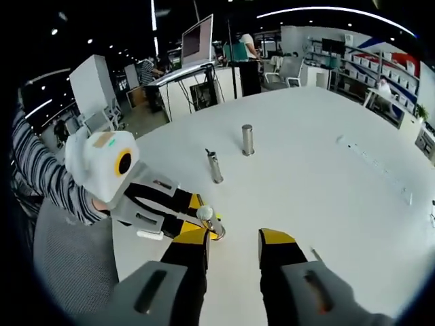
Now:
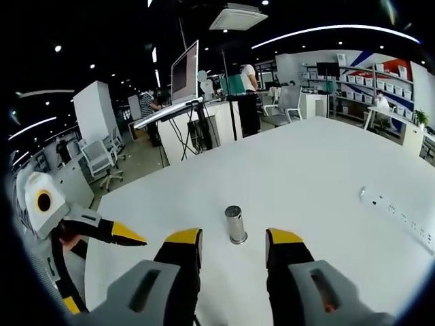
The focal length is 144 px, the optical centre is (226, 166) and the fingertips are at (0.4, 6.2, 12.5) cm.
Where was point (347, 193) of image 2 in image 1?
[328, 138]
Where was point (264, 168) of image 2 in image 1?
[263, 116]
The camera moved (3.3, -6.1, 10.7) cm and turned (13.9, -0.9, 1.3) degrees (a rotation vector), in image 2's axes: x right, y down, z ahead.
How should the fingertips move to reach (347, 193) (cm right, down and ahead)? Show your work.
Match in image 1: (328, 138)
Lens distortion: too large to triangulate
Depth ≈ 21.4 cm
Right of the camera ≈ 24.9 cm
Down from the camera ≈ 5.6 cm
Offset = (right, down, depth) − fingertips = (24.9, 5.6, 21.4) − (0.4, 6.2, 12.5) = (24.5, -0.6, 8.9) cm
Between the fingers? no
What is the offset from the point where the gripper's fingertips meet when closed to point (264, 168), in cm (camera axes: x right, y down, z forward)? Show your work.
Match in image 1: (263, 116)
Lens distortion: too large to triangulate
Depth ≈ 34.6 cm
Right of the camera ≈ 9.3 cm
Down from the camera ≈ 0.6 cm
Offset = (right, down, depth) − fingertips = (9.3, 0.6, 34.6) − (0.4, 6.2, 12.5) = (8.9, -5.6, 22.1) cm
Between the fingers? no
